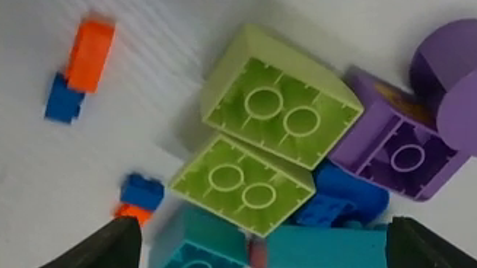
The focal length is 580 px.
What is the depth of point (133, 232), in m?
0.148
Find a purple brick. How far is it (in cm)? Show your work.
Position in the image: (396, 150)
Opposite edges: (374, 183), (415, 99)
Size in the image = √((415 − 374)² + (183 − 99)²) = 93 px
True size ≈ 3.5 cm
Depth = focal length × true size / size in the image = 580 × 3.5 / 93 = 21.8 cm
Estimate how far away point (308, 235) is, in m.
0.237
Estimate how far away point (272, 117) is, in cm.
19.9
